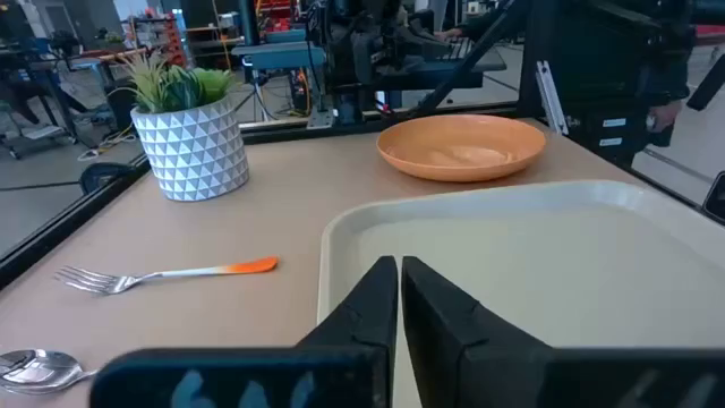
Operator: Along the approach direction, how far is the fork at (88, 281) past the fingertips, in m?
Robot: The fork at (88, 281) is 0.209 metres ahead.
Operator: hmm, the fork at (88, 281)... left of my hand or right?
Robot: Should be left.
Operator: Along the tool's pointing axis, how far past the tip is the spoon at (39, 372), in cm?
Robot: Around 10.1 centimetres forward.
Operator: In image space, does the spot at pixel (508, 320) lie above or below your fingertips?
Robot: In the photo, the spot at pixel (508, 320) is below the fingertips.
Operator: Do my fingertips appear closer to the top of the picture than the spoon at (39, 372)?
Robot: Yes.
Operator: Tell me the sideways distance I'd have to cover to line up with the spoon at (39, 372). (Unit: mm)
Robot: 237 millimetres left to line up with the spoon at (39, 372).
